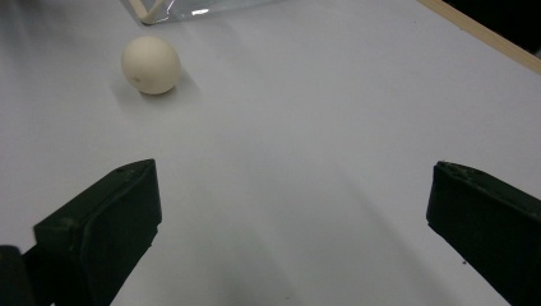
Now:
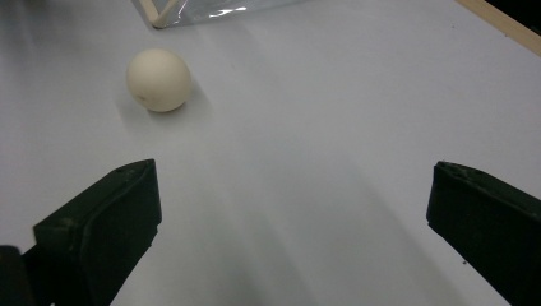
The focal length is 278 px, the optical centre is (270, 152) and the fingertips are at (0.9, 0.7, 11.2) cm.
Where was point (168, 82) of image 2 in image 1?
[160, 65]
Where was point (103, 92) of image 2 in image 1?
[99, 79]
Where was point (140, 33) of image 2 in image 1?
[131, 29]
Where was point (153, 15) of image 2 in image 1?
[142, 13]
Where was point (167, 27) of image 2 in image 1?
[156, 23]
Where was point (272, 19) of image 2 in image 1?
[253, 17]
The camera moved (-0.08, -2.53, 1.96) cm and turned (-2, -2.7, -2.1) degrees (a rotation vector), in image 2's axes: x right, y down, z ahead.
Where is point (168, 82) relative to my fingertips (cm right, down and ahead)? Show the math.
Match in image 1: (160, 65)
Lens distortion: small
Without the rotation = (160, 65) rotated by (2, 2.7, 2.1) degrees = (177, 52)
Disparity in y = 52 − 82 = -30 px
Pixels from centre = 52 − 152 = -100 px
Depth = (focal length × move down − pixels from centre × move ahead) ÷ disparity = (278 × (-2.53) − (-100) × 1.96) ÷ (-30) = (-703.34 − (-196)) ÷ (-30) = -507.34 ÷ (-30) = 16.9 cm
Right of the camera = (x − centre x) × depth ÷ focal length = (168 − 270) × 16.9 ÷ 278 = -6.2 cm
Down from the camera = (y − centre y) × depth ÷ focal length = (82 − 152) × 16.9 ÷ 278 = -4.3 cm
Offset = (right, down, depth) − fingertips = (-6.2, -4.3, 16.9) − (0.9, 0.7, 11.2) = (-7.1, -5.0, 5.7) cm
Would closing now pinch that exact spot? no
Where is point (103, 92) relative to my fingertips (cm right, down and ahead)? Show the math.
Match in image 1: (99, 79)
Lens distortion: small
Without the rotation = (99, 79) rotated by (2, 2.7, 2.1) degrees = (118, 65)
Disparity in y = 65 − 92 = -27 px
Pixels from centre = 65 − 152 = -87 px
Depth = (focal length × move down − pixels from centre × move ahead) ÷ disparity = (278 × (-2.53) − (-87) × 1.96) ÷ (-27) = (-703.34 − (-170.52)) ÷ (-27) = -532.82 ÷ (-27) = 19.7 cm
Right of the camera = (x − centre x) × depth ÷ focal length = (103 − 270) × 19.7 ÷ 278 = -11.8 cm
Down from the camera = (y − centre y) × depth ÷ focal length = (92 − 152) × 19.7 ÷ 278 = -4.3 cm
Offset = (right, down, depth) − fingertips = (-11.8, -4.3, 19.7) − (0.9, 0.7, 11.2) = (-12.7, -5.0, 8.5) cm
Would closing now pinch that exact spot? no
